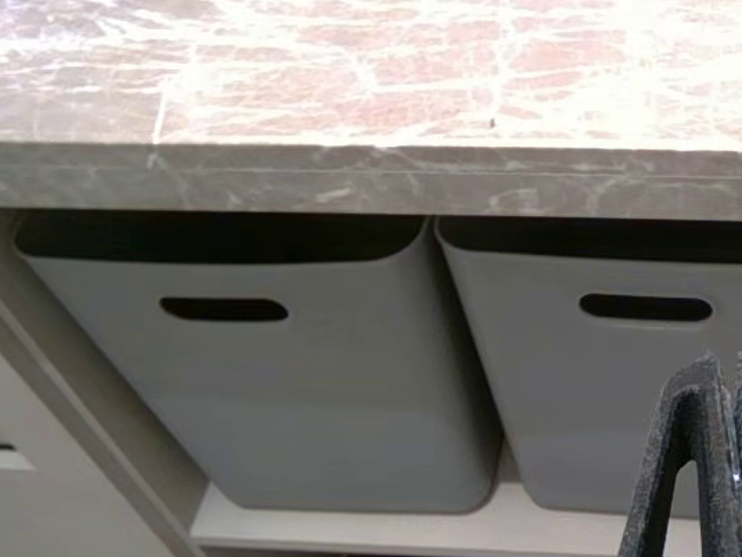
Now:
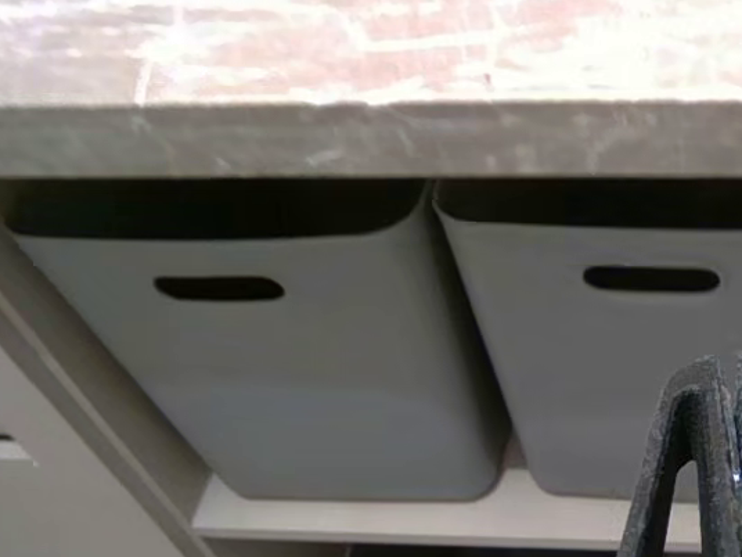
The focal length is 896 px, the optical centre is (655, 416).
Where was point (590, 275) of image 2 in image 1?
[586, 302]
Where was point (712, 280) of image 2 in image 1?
[705, 310]
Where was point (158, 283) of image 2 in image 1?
[164, 303]
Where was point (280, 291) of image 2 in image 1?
[284, 313]
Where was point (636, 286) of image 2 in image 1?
[631, 314]
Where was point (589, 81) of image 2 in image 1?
[590, 129]
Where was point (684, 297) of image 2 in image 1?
[678, 325]
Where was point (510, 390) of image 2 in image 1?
[505, 409]
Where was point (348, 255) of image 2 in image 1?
[351, 280]
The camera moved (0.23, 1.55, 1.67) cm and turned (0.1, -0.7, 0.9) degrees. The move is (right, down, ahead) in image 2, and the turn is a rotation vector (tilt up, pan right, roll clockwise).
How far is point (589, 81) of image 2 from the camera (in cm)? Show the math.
Same point in image 1: (590, 129)
Lens distortion: small
Corrected for the turn = (590, 129) rotated by (-0.1, 0.7, -0.9) degrees = (597, 132)
Disparity in y = 132 - 81 = 51 px
Pixels from centre = 132 - 416 = -284 px
Depth = (focal length * move down - pixels from centre * move ahead) / disparity = (896 * 1.55 - (-284) * 1.67) / 51 = (1388.8 - (-474.28)) / 51 = 1863.08 / 51 = 36.5 cm
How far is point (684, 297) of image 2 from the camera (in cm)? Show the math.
Same point in image 1: (678, 325)
Lens distortion: small
Corrected for the turn = (678, 325) rotated by (-0.1, 0.7, -0.9) degrees = (688, 326)
Disparity in y = 326 - 297 = 29 px
Pixels from centre = 326 - 416 = -90 px
Depth = (focal length * move down - pixels from centre * move ahead) / disparity = (896 * 1.55 - (-90) * 1.67) / 29 = (1388.8 - (-150.3)) / 29 = 1539.1 / 29 = 53.1 cm
